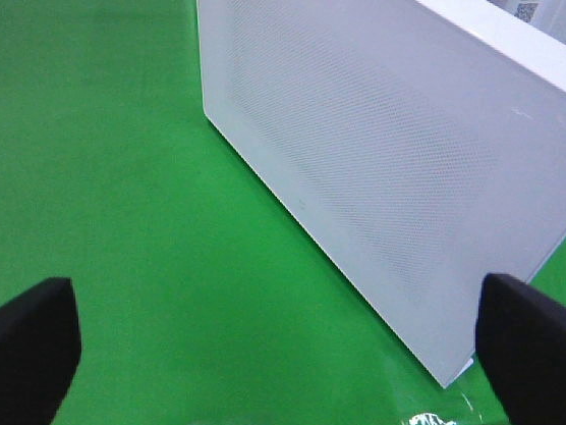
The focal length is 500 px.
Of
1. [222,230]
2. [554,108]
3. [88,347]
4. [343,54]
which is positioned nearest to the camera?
[554,108]

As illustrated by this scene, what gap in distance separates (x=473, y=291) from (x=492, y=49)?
5.32 inches

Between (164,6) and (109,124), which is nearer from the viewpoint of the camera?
(109,124)

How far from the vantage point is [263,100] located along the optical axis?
386mm

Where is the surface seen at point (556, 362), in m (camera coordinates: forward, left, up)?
(0.094, -0.050, -0.027)

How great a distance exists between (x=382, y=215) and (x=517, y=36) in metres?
0.141

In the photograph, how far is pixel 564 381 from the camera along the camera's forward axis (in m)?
0.092

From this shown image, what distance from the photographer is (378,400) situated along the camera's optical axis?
36.8 cm

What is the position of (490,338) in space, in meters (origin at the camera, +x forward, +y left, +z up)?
(0.118, -0.047, -0.029)

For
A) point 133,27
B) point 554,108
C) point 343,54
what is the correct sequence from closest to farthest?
point 554,108, point 343,54, point 133,27

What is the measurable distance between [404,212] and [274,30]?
0.147 m

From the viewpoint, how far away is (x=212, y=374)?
374 millimetres

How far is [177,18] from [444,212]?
50.8 cm

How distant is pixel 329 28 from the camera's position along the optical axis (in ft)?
0.912

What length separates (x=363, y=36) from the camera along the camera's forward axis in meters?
0.257

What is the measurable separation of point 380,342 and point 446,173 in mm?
185

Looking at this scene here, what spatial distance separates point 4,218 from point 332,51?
1.091 ft

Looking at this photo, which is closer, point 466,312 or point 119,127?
point 466,312

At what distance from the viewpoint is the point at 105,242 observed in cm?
43.6

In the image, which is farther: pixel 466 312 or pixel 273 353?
pixel 273 353

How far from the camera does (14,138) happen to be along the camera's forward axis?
506mm

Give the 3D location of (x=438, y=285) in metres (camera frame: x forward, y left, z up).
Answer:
(0.302, -0.092, -0.043)

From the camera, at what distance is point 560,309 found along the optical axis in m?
0.101
